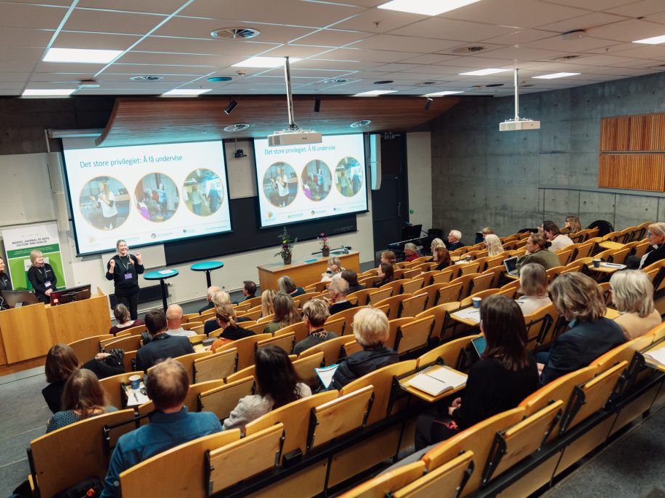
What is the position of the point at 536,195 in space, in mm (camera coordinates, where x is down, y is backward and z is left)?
(-1366, -12388, -5143)

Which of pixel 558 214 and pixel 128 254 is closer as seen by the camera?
pixel 128 254

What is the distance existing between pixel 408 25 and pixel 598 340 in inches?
121

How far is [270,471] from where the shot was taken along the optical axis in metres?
2.85

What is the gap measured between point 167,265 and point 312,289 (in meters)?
4.09

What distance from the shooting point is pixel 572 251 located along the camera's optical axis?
25.3 feet

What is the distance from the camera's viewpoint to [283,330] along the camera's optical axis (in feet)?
15.6

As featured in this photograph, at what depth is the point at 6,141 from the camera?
332 inches

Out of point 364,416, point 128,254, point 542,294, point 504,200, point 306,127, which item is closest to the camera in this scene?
point 364,416

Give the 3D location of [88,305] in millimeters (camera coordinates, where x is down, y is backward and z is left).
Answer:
(853, -7249, 3654)

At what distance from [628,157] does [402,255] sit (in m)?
5.43

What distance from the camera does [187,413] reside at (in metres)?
2.68

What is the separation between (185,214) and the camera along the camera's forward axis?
415 inches

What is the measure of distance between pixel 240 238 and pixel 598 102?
28.1ft

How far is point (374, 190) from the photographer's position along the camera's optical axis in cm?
1374

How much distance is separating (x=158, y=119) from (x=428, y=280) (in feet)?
17.0

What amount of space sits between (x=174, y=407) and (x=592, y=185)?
443 inches

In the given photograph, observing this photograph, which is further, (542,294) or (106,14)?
(542,294)

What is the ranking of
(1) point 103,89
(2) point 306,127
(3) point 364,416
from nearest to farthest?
(3) point 364,416, (1) point 103,89, (2) point 306,127

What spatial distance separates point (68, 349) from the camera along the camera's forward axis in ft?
11.9

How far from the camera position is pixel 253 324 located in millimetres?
5402

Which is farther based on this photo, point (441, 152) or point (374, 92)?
point (441, 152)

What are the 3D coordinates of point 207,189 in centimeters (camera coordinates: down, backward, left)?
(-130, -1071, 276)
